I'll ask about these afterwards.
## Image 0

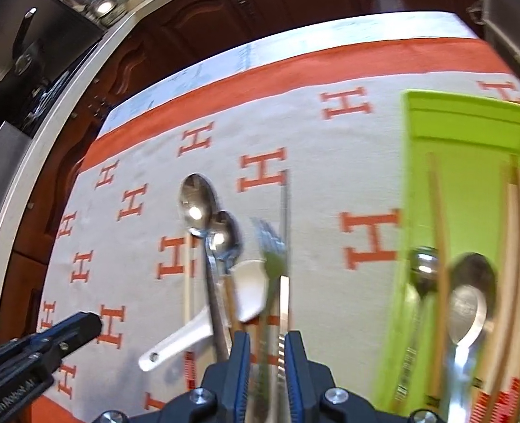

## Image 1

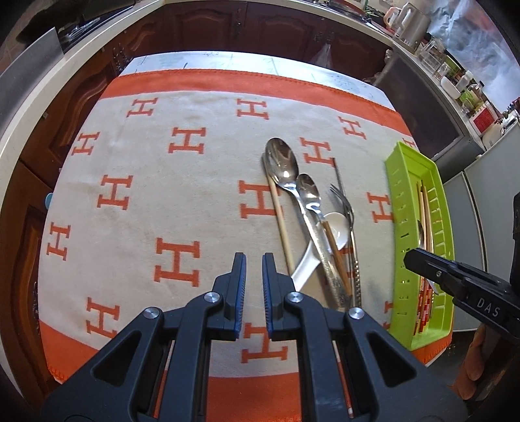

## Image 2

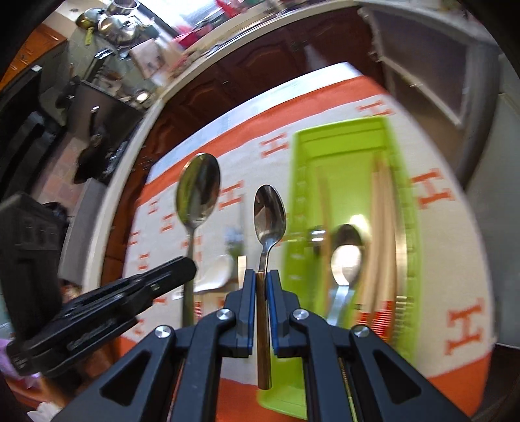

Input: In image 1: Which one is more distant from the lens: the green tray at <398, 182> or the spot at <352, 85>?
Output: the spot at <352, 85>
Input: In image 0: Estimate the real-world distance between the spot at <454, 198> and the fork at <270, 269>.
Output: 14.9 cm
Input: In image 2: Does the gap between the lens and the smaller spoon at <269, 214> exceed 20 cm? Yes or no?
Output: no
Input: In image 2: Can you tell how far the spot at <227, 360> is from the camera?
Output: 20.5 cm
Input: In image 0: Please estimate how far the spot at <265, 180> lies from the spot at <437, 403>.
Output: 22.1 cm
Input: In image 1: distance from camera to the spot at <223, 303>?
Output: 7.7 cm
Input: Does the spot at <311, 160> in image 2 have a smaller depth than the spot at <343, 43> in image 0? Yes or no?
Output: yes
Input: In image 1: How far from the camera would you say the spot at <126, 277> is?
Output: 16.4 cm
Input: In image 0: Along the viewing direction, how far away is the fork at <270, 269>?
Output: 20.6 cm
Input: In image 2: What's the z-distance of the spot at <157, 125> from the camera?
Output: 76.5 cm
